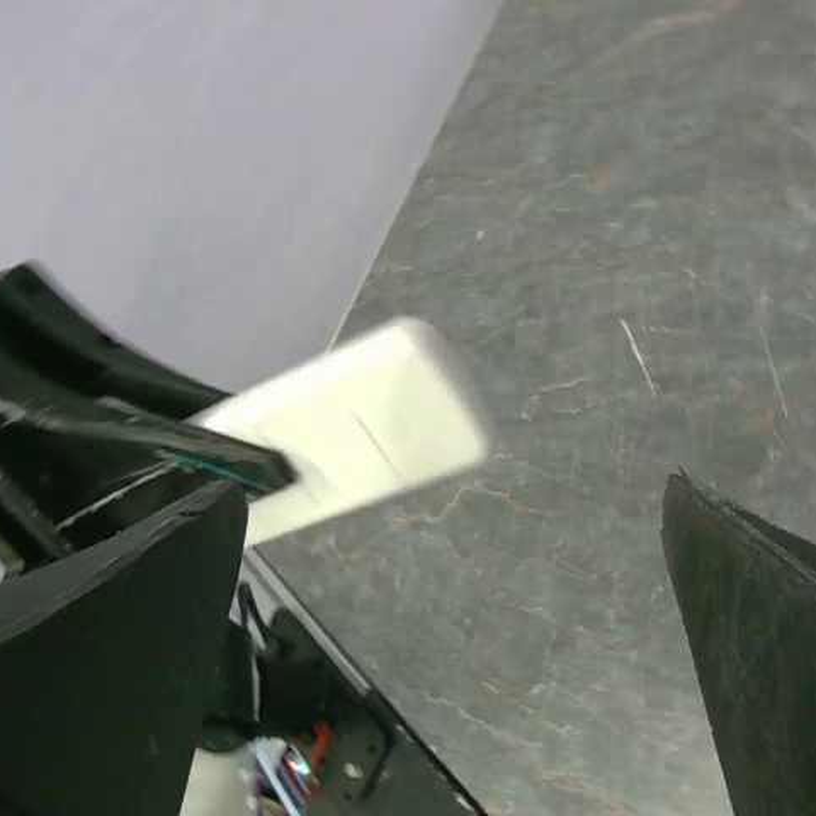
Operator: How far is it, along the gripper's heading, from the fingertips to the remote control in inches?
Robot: 2.5in along the approach axis.
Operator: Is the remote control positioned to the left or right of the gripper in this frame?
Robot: For the remote control, it's left.
